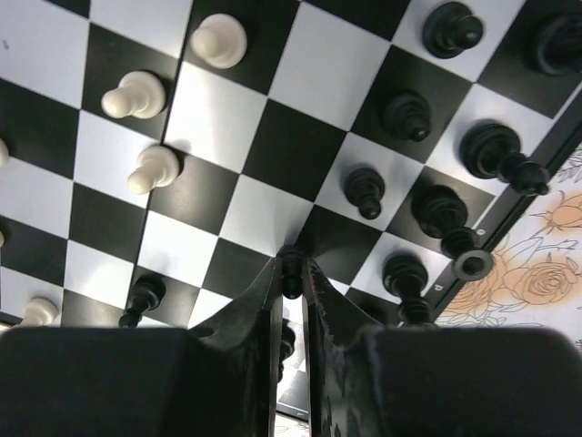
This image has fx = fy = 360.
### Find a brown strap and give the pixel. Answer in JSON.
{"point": null}

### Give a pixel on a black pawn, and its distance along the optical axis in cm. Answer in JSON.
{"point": [291, 273], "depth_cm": 14.6}

